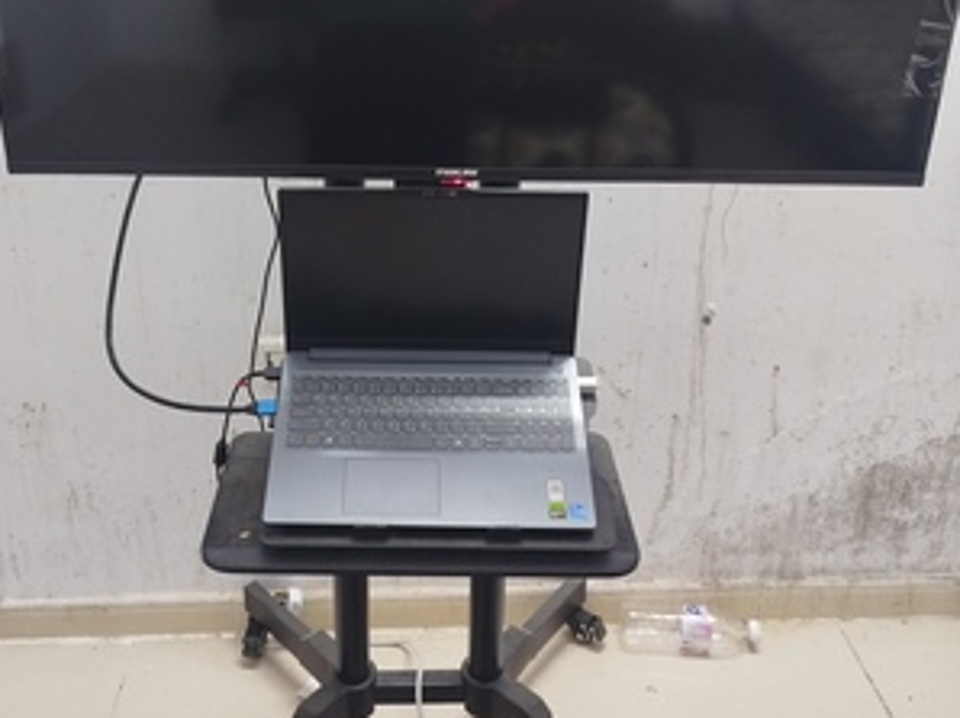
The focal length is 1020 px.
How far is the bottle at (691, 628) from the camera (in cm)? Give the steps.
Edges: (622, 628), (761, 635)
Physical size ≈ 22.8 cm
Size in pixels = √((761 − 622)² + (635 − 628)²) = 139 px
Distance = focal length × physical size ÷ size in pixels = 1020 × 22.8 ÷ 139 = 167.3 cm
